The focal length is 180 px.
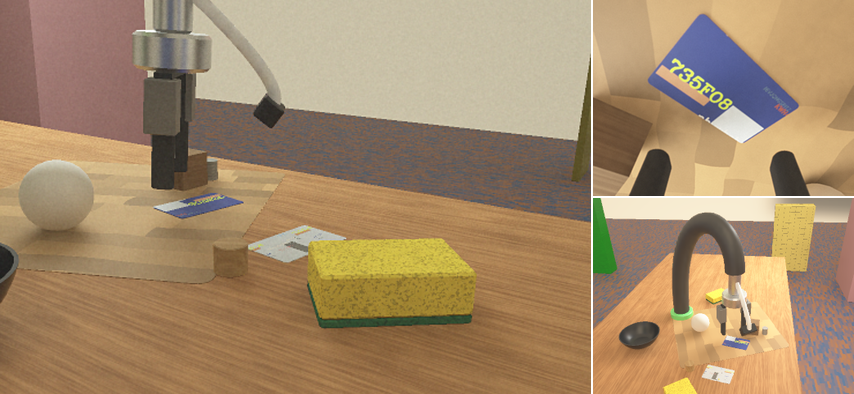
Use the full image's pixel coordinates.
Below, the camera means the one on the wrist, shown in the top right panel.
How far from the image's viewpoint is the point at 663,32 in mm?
92

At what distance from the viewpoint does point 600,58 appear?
10.1 centimetres

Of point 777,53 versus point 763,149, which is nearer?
point 777,53

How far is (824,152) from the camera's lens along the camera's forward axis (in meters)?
0.152

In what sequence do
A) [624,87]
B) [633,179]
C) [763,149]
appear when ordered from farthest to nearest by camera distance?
[633,179]
[763,149]
[624,87]

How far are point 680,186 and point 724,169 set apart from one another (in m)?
0.055

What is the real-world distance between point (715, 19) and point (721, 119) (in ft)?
0.222

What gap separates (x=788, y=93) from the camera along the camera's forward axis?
11.5 cm

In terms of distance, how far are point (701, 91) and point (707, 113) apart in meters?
0.018

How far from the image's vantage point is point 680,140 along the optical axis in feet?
0.469

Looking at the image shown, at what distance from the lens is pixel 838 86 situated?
0.113 meters

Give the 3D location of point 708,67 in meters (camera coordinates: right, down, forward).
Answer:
(-0.008, -0.018, 0.103)

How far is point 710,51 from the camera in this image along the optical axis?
0.098 meters

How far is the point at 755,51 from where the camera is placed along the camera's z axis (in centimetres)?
9.9

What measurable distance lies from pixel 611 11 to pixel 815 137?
0.157 m

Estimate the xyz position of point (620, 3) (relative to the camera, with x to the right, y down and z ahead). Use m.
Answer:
(-0.048, -0.044, 0.085)

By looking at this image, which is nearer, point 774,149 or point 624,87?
point 624,87
